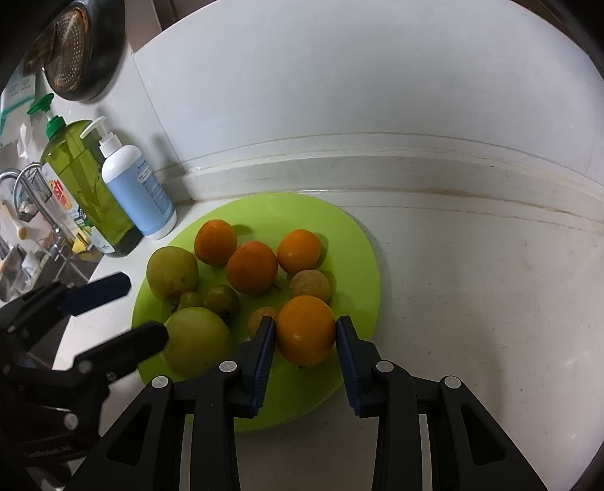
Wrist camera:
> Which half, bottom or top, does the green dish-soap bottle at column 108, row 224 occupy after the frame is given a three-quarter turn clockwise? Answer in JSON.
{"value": "bottom"}
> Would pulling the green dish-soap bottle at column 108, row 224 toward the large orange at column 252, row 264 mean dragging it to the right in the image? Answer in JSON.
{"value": "yes"}
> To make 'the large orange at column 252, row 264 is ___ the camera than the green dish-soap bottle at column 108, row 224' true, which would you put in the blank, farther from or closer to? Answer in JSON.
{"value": "closer to"}
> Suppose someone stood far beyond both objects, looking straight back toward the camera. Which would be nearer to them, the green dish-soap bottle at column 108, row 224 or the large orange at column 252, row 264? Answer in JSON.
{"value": "the green dish-soap bottle"}
